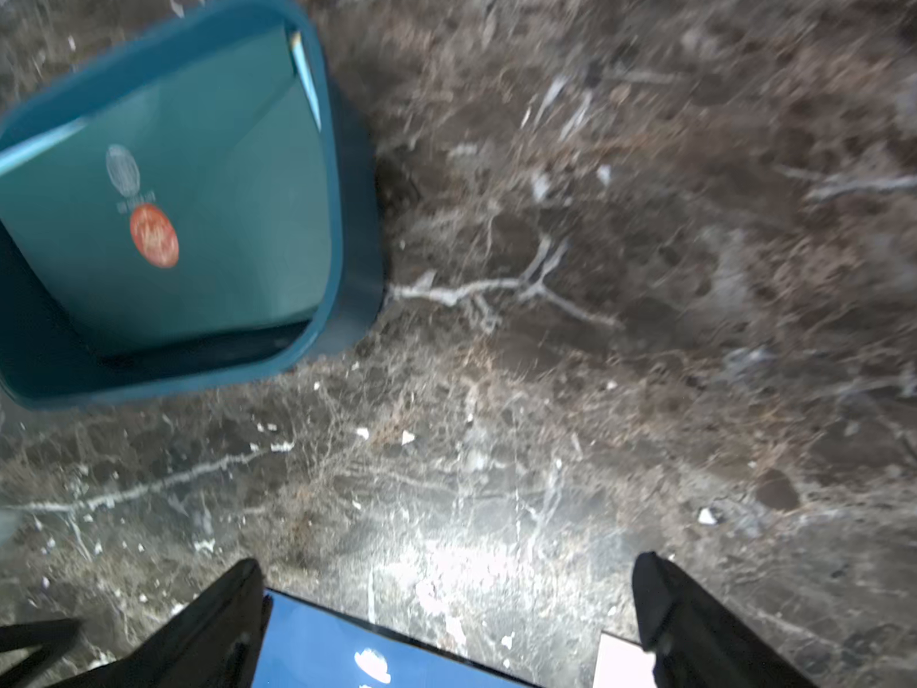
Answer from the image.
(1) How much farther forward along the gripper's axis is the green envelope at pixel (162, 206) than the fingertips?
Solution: That'd be 144 millimetres.
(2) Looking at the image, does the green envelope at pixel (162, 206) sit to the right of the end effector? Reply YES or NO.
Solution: NO.
